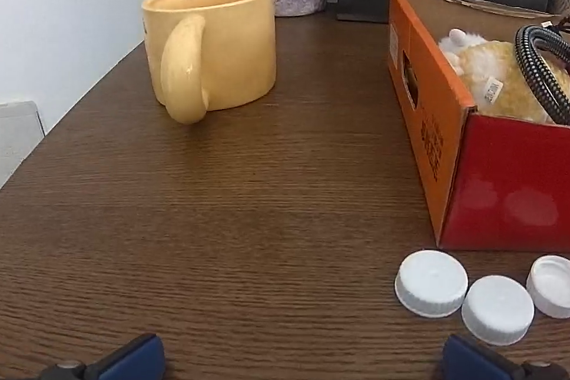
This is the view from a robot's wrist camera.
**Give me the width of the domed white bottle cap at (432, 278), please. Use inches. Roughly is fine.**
1in

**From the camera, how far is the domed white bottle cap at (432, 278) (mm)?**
170mm

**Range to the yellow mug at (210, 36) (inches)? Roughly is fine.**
10in

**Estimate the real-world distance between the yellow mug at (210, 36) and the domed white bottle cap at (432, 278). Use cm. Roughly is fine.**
20cm

